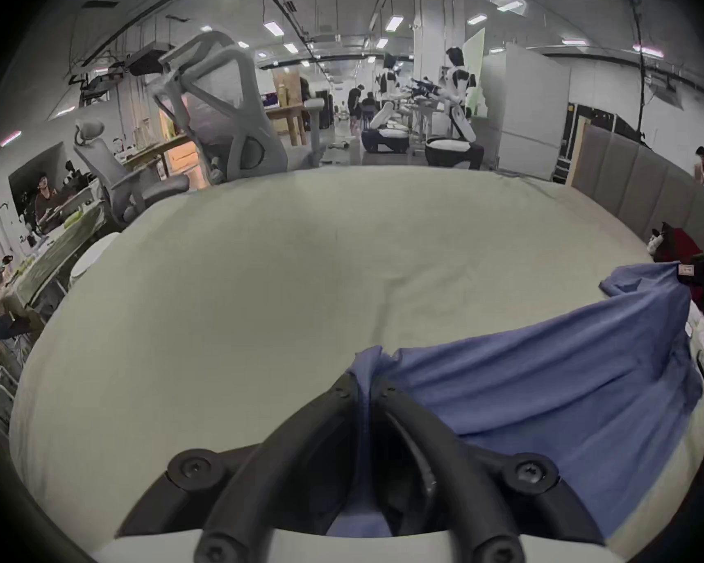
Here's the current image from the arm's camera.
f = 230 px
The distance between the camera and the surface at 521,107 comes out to 172.9 cm.
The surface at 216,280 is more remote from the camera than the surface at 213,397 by 13.6 cm.
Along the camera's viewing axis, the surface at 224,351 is 23.2 cm out.
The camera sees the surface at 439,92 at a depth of 176.6 cm.
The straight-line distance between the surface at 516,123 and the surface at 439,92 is 107.2 cm.
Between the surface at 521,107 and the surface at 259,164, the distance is 298.0 cm.
